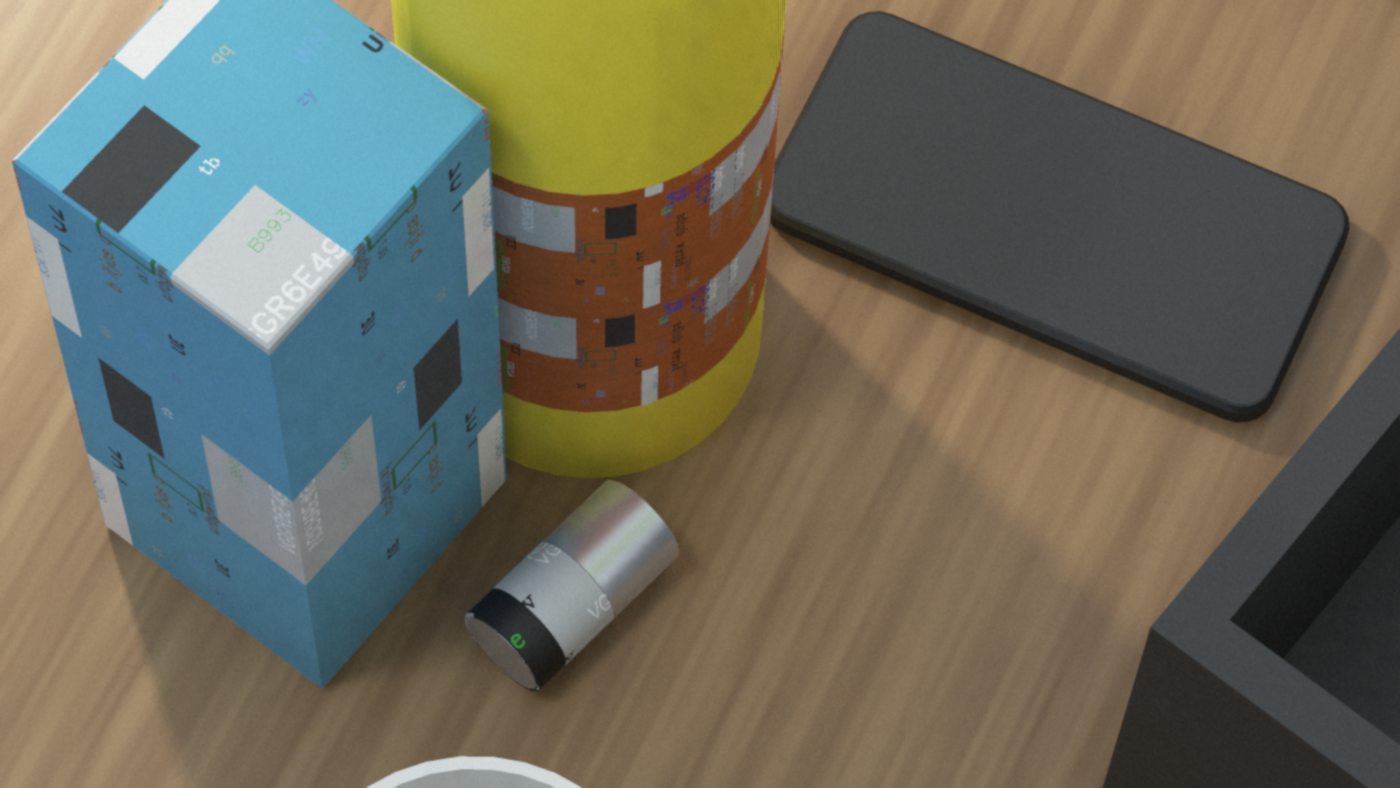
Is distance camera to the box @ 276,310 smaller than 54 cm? No.
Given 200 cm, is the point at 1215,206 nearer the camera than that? Yes.
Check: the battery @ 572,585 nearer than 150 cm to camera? Yes.
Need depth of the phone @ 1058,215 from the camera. About 115.0 cm.
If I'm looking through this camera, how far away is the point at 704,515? About 112.2 cm.
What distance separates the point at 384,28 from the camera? About 117.9 cm.
